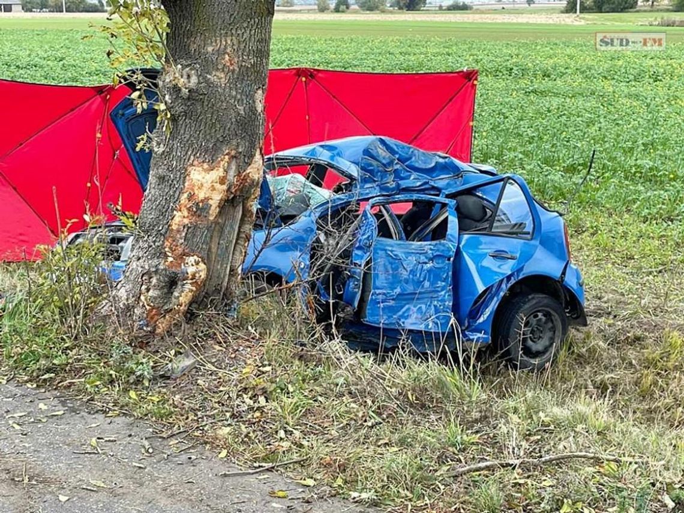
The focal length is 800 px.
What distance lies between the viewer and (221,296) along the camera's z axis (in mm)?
5398

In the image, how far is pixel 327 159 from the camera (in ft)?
22.3

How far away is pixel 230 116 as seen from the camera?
507 centimetres

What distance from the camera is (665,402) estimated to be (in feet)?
19.6

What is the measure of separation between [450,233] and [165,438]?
2.96m

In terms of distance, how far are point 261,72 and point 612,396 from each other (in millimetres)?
3624

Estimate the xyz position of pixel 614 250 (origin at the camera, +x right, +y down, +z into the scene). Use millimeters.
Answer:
(3222, -71, 9438)

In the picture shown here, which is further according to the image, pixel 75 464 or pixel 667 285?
pixel 667 285

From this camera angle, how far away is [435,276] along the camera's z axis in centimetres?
612

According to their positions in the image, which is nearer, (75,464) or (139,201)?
(75,464)

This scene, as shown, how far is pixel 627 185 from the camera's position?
39.3 ft

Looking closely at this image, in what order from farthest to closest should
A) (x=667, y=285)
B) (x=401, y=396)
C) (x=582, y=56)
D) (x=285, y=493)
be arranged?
(x=582, y=56) → (x=667, y=285) → (x=401, y=396) → (x=285, y=493)

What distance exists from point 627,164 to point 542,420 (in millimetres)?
9843

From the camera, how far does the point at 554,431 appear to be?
4238 mm

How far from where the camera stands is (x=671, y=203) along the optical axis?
1096 centimetres

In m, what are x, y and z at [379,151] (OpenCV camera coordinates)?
(0.32, -0.89, 6.76)

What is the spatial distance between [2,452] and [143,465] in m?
0.76

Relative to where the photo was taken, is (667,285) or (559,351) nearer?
(559,351)

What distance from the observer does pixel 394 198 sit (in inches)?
251

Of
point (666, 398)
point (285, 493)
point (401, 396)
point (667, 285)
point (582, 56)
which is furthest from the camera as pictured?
point (582, 56)

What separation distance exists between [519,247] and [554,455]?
2726 millimetres

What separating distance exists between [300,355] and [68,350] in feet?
4.84

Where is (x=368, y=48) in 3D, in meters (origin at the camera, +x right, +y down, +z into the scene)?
(1.57, -12.20, 46.72)
